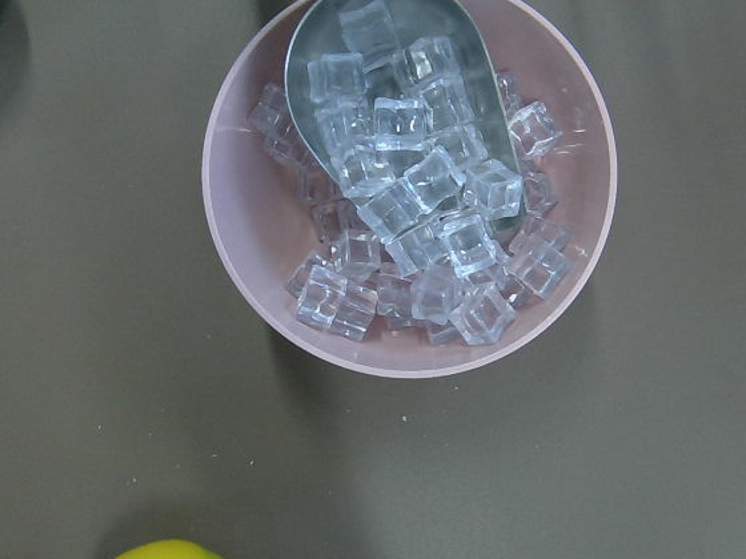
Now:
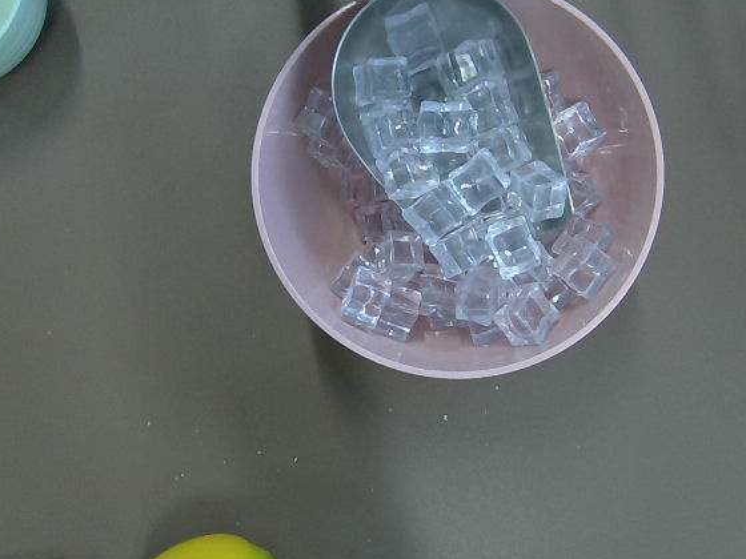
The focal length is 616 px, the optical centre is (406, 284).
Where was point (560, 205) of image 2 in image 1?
[515, 204]
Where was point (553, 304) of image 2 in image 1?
[509, 303]
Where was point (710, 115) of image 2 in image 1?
[665, 117]
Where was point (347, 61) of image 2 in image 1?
[300, 57]
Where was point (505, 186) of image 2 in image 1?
[460, 185]
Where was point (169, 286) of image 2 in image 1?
[121, 286]
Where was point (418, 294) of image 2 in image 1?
[375, 294]
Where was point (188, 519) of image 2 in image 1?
[140, 525]
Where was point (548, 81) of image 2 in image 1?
[505, 81]
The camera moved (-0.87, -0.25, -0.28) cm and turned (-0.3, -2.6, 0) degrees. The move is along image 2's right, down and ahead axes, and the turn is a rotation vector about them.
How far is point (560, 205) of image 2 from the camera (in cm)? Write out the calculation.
Same point in image 1: (515, 204)
Lens distortion: small
Corrected for the turn = (515, 204) rotated by (0.3, 2.6, 0) degrees = (544, 200)
Disparity in x = 544 - 560 = -16 px
Pixels from centre = 544 - 406 = 138 px
Depth = (focal length * move right - pixels from centre * move ahead) / disparity = (616 * (-0.87) - 138 * (-0.28)) / (-16) = (-535.92 - (-38.64)) / (-16) = -497.28 / (-16) = 31.1 cm
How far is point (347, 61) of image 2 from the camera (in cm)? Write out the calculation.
Same point in image 1: (300, 57)
Lens distortion: small
Corrected for the turn = (300, 57) rotated by (0.3, 2.6, 0) degrees = (328, 55)
Disparity in x = 328 - 347 = -19 px
Pixels from centre = 328 - 406 = -78 px
Depth = (focal length * move right - pixels from centre * move ahead) / disparity = (616 * (-0.87) - (-78) * (-0.28)) / (-19) = (-535.92 - 21.84) / (-19) = -557.76 / (-19) = 29.4 cm
